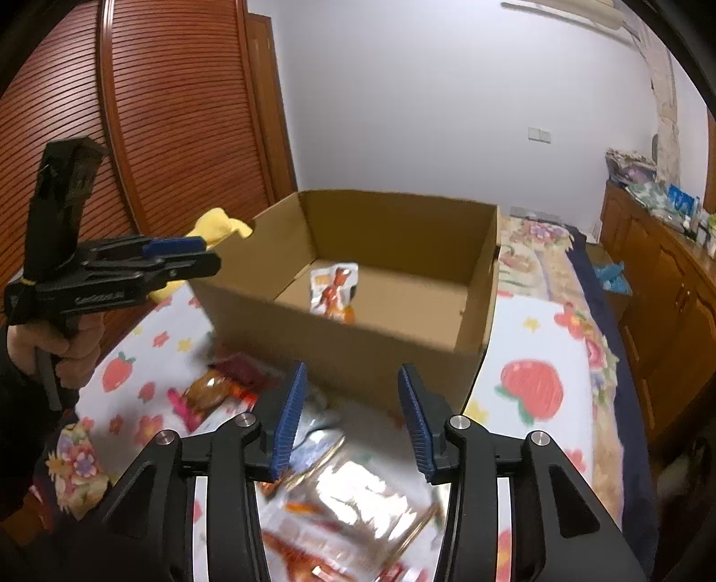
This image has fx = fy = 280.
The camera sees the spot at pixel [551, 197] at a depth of 158.2 cm.
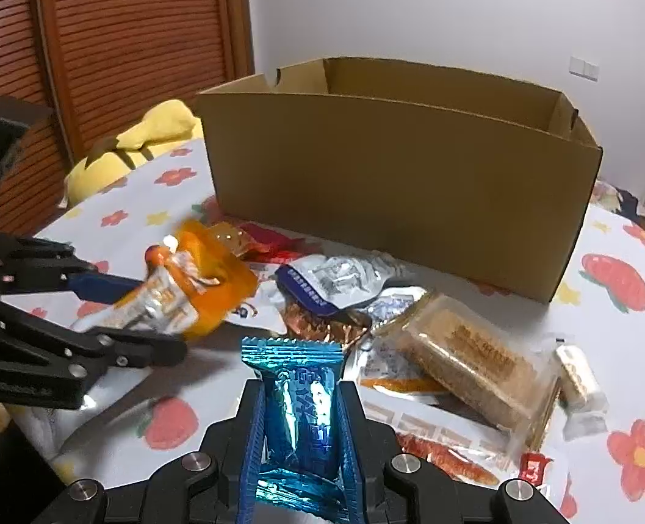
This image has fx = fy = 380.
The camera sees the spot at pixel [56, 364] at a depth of 11.0 cm.
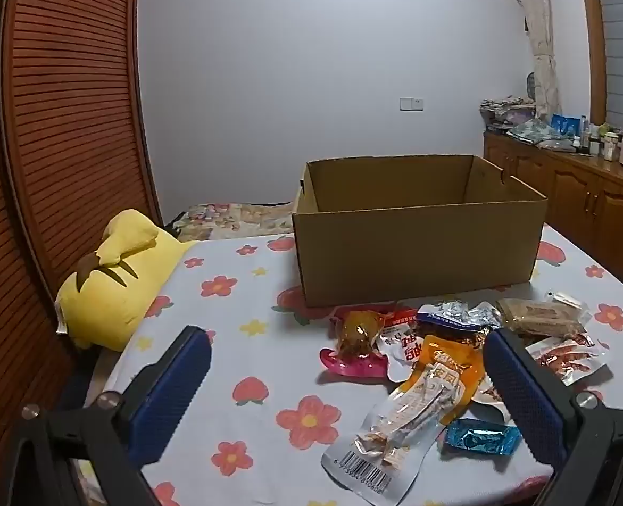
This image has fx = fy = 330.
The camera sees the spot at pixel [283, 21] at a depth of 175.2 cm.
